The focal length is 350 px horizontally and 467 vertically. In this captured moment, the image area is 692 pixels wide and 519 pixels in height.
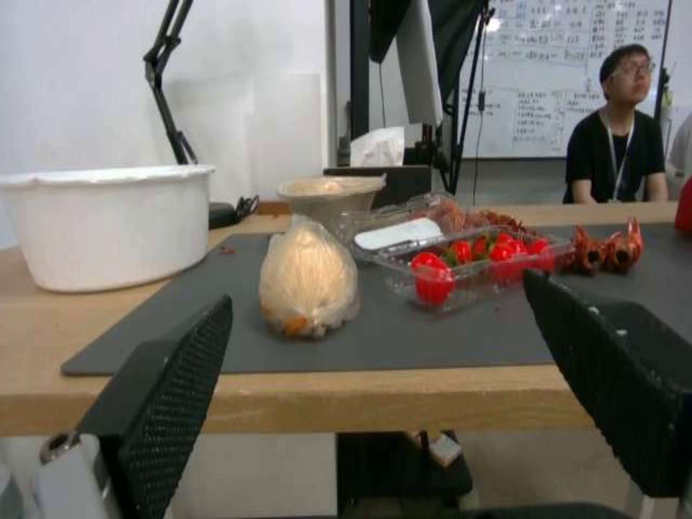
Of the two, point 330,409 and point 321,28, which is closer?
point 330,409

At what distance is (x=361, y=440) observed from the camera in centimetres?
129.3

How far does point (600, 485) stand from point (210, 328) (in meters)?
1.546

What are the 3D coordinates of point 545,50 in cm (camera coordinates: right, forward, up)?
(139.8, 242.1, 110.9)

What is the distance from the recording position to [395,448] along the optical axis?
1.257 metres

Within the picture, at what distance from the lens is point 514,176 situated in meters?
2.753

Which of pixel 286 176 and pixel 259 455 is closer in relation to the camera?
pixel 286 176

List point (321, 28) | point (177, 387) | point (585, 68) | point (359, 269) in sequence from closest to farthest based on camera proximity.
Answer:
point (177, 387), point (359, 269), point (321, 28), point (585, 68)

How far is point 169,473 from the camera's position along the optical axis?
80mm

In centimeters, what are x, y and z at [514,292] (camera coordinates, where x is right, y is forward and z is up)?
(16.5, 34.0, -2.2)

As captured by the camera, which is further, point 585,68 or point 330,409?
point 585,68

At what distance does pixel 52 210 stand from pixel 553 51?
9.565 ft

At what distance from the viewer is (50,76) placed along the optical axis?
2.651ft

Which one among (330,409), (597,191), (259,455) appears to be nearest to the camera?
(330,409)

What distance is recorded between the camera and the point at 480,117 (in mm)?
2498

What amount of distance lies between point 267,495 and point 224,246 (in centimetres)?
75.4

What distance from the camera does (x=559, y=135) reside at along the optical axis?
2.533 metres

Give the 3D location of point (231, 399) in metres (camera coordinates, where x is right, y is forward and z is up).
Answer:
(-0.068, 0.213, -0.062)

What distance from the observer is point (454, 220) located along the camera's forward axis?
19.69 inches

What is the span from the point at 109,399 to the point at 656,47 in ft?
11.245

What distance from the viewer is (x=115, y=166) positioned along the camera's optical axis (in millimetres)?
843

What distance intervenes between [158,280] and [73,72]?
672 millimetres

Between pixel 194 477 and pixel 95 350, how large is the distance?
930 millimetres
